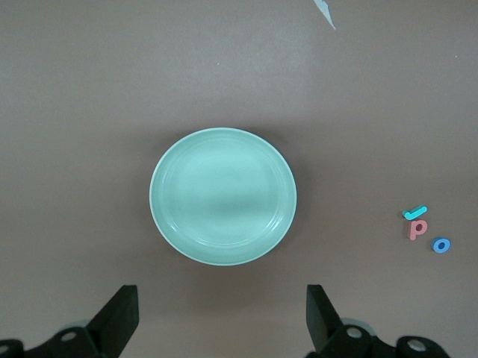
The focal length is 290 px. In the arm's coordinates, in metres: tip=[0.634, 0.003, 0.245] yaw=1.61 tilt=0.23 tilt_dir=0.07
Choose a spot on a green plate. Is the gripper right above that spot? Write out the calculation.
Green plate: at (222, 194)
Where the gripper would land: (232, 171)
Error right in the picture ≈ -0.014 m
Error up in the picture ≈ -0.033 m
Picture right, in the arm's axes = (cos(yaw), sin(yaw)) = (cos(1.61), sin(1.61)) = (-0.039, 0.999)
Picture up, in the arm's axes = (-sin(yaw), cos(yaw)) = (-0.999, -0.039)
Move = error right × picture right + error up × picture up = -0.014 × (-0.039, 0.999) + (-0.033) × (-0.999, -0.039) = (0.034, -0.013) m
Target = tip + move = (0.634, 0.003) + (0.034, -0.013) = (0.668, -0.010) m
Length of the move = √(0.034² + (-0.013)²) = 0.036 m
Lined up (within 0.02 m)? 0.036 ≥ 0.02, so no
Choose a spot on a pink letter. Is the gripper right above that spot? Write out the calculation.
Pink letter: at (419, 227)
Where the gripper would land: (232, 171)
Error right in the picture ≈ 0.278 m
Error up in the picture ≈ -0.095 m
Picture right, in the arm's axes = (cos(yaw), sin(yaw)) = (cos(1.61), sin(1.61)) = (-0.039, 0.999)
Picture up, in the arm's axes = (-sin(yaw), cos(yaw)) = (-0.999, -0.039)
Move = error right × picture right + error up × picture up = 0.278 × (-0.039, 0.999) + (-0.095) × (-0.999, -0.039) = (0.084, 0.281) m
Target = tip + move = (0.634, 0.003) + (0.084, 0.281) = (0.718, 0.284) m
Length of the move = √(0.084² + 0.281²) = 0.293 m
Lined up (within 0.02 m)? 0.293 ≥ 0.02, so no
